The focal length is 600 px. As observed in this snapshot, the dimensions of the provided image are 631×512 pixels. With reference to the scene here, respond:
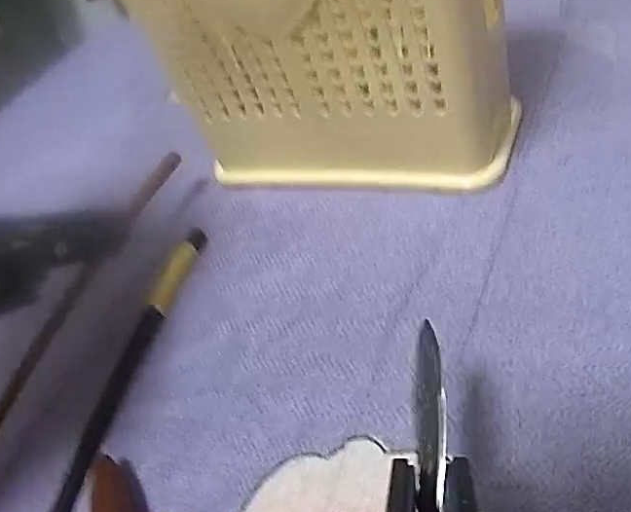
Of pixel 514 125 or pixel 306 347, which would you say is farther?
pixel 514 125

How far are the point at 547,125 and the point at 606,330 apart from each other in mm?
104

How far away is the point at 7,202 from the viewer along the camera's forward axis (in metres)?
0.355

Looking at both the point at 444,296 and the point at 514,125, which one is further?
the point at 514,125

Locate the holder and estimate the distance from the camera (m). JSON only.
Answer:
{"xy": [317, 0], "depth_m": 0.182}

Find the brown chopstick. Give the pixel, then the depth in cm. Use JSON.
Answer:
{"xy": [11, 397], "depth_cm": 23.0}

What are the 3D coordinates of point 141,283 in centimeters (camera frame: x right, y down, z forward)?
(-7.4, 1.0, 24.7)

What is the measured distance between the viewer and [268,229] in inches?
9.52

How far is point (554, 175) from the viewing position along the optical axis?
209 mm

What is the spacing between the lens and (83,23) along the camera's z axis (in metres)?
1.026

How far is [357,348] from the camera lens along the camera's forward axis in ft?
0.612

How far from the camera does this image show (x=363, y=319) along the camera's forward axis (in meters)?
0.194

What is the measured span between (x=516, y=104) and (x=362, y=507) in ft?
0.578

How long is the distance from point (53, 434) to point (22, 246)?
0.295 feet

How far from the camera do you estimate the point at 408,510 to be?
0.099 metres

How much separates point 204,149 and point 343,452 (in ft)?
0.619

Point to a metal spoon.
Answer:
[428,398]

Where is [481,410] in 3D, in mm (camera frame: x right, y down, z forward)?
(46, 43, 158)

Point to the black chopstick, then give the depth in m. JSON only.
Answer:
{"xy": [106, 401], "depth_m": 0.206}

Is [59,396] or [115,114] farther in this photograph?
[115,114]

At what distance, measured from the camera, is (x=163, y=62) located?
232mm
